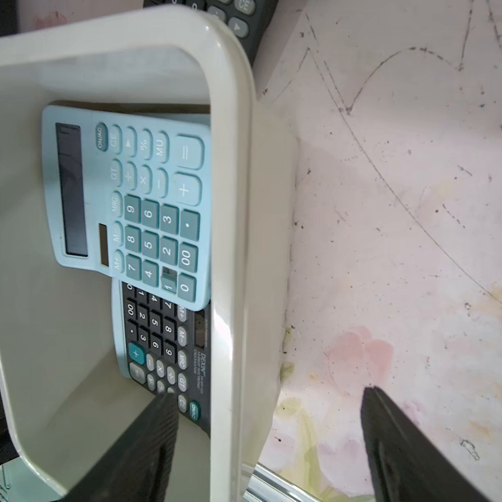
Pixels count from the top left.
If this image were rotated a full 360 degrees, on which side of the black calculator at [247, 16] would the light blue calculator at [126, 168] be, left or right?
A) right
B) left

B

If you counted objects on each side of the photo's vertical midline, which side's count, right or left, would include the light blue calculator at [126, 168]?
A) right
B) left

B

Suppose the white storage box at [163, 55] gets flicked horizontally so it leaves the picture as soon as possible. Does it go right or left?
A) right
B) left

B

